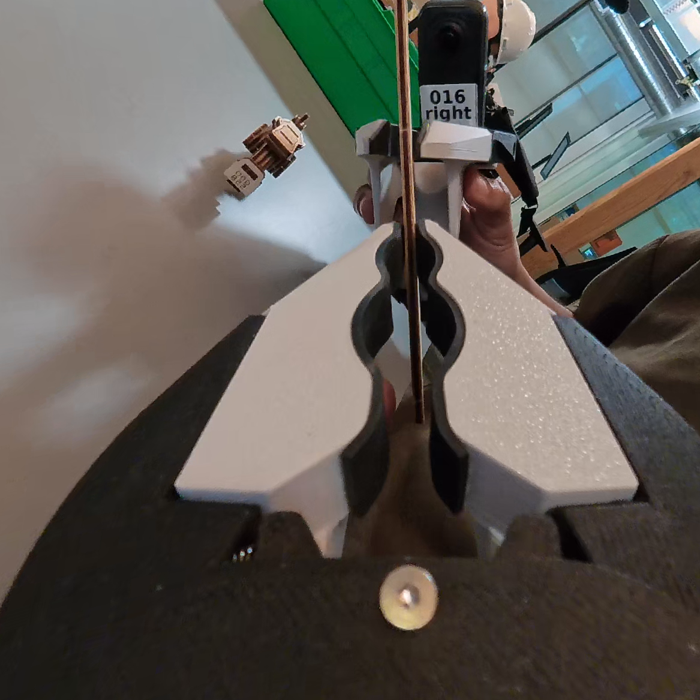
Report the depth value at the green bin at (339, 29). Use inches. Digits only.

18.5

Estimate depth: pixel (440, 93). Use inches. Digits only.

11.6

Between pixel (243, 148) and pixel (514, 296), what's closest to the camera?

pixel (514, 296)

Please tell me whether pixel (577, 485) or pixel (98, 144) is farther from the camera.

pixel (98, 144)

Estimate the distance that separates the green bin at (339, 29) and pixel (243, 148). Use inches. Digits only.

11.0

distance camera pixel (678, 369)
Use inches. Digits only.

10.5

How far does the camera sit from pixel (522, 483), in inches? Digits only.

2.6

